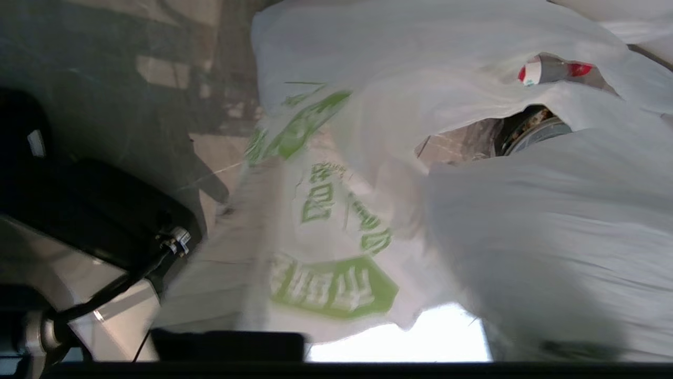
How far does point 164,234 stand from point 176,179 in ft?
0.55

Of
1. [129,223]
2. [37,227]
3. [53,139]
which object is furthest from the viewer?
[53,139]

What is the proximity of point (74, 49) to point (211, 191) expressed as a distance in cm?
25.7

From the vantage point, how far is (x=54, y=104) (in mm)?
454

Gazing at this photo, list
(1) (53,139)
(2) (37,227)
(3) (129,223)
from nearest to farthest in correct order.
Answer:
(2) (37,227) < (3) (129,223) < (1) (53,139)

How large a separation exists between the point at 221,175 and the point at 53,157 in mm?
237

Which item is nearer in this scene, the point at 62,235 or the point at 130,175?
the point at 62,235

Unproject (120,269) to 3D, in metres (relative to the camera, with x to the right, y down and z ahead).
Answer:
(-0.225, 0.083, 0.349)

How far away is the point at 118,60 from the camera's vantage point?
43.4 cm

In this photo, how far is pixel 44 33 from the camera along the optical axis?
1.339 ft

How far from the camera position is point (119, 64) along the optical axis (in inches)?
17.22

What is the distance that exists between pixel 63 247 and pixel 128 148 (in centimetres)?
22.0

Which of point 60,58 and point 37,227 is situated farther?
point 60,58

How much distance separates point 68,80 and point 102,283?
0.914 ft

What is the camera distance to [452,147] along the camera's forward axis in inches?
22.48

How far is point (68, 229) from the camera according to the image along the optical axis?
12.91 inches

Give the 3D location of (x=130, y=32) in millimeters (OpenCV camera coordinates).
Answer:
(-259, -197, 419)

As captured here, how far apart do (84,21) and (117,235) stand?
265 mm

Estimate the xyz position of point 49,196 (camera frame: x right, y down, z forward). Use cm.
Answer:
(-28.8, 0.7, 33.5)

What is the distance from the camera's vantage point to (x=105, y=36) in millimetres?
418

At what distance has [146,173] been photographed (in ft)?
1.73

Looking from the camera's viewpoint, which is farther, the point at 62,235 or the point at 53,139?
the point at 53,139

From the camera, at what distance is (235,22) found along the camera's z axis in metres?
0.43
